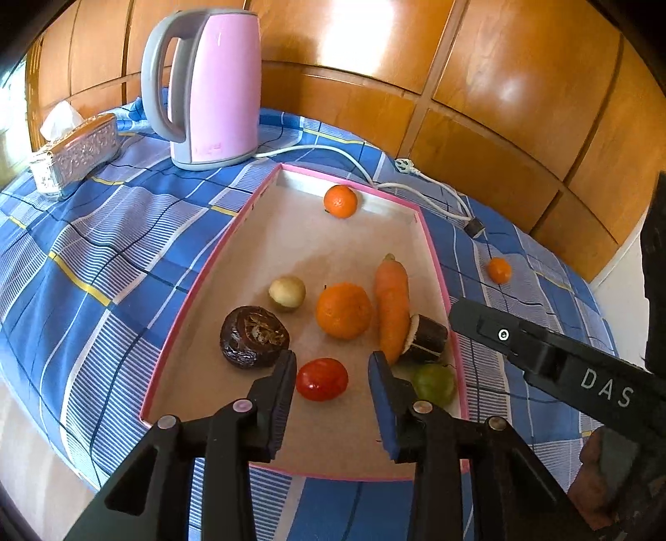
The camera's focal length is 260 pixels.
1. In standard image coordinates, is the x value of the pink-rimmed tray near (233,232) greater than half the image width?
no
2. The gripper is over the carrot and must go to the small pale fruit near (287,293). Which way across the image should it move, left or right?
left
3. Would the green fruit near (433,383) have to move leftward in the image to sit directly above or below the small pale fruit near (287,293)?
yes
4. Scanning upward from the bottom edge of the image, which of the green fruit near (433,383) or the carrot do you hit first?
the green fruit
5. Within the frame, could more equal-width items be lined up side by side to the left of the green fruit near (433,383) than to its right?
yes
